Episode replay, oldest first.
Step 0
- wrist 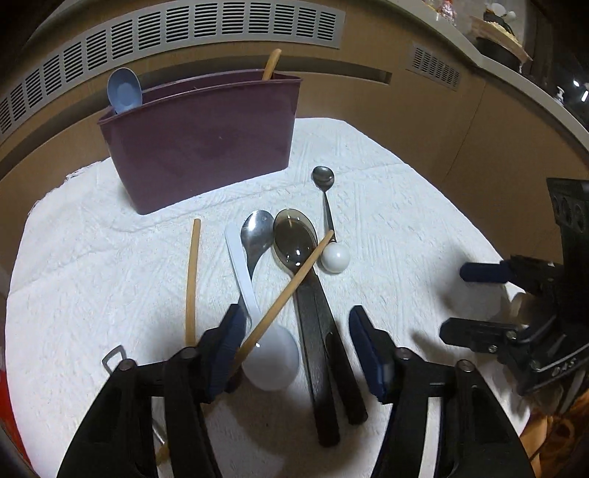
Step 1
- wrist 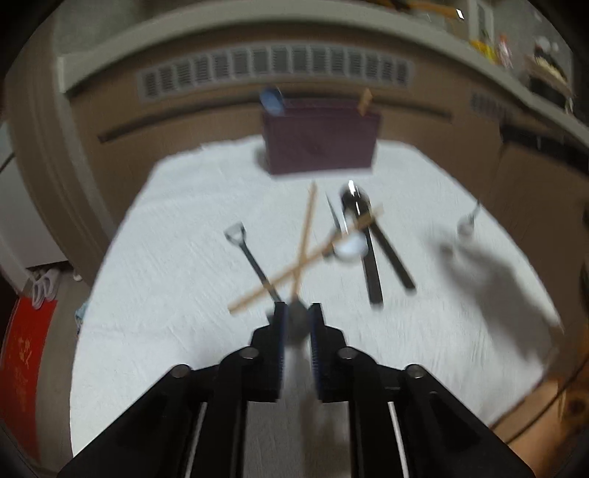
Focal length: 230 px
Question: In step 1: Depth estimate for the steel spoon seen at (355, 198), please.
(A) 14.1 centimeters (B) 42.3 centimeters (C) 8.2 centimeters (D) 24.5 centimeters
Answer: (D)

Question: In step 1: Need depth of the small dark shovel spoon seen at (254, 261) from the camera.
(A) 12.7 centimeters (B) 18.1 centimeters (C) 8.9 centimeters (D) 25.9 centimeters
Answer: (B)

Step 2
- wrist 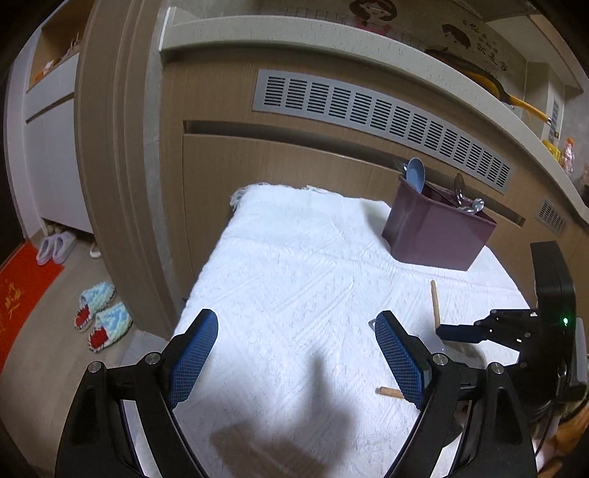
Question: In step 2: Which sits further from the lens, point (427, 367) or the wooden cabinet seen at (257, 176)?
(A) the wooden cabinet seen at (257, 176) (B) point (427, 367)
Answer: (A)

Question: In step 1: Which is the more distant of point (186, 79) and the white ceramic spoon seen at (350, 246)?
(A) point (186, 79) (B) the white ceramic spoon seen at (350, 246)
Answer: (A)

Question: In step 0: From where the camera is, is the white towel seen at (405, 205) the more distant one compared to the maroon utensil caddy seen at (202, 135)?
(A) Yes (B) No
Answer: (A)

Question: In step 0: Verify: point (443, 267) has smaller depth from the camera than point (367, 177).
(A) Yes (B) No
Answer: (A)

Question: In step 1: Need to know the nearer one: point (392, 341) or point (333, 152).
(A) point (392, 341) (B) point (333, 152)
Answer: (A)

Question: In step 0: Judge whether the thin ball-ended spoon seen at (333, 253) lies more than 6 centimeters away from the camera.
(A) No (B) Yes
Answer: (B)

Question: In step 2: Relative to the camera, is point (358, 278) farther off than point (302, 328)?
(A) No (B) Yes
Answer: (B)

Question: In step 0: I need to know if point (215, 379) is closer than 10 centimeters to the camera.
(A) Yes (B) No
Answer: (A)

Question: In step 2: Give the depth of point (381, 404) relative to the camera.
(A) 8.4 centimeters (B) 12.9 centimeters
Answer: (B)

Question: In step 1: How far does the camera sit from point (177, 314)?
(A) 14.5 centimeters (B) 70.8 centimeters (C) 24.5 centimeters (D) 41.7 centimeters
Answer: (A)

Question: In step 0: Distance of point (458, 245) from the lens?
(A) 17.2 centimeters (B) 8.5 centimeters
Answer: (A)

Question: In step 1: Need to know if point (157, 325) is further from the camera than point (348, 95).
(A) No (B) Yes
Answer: (A)

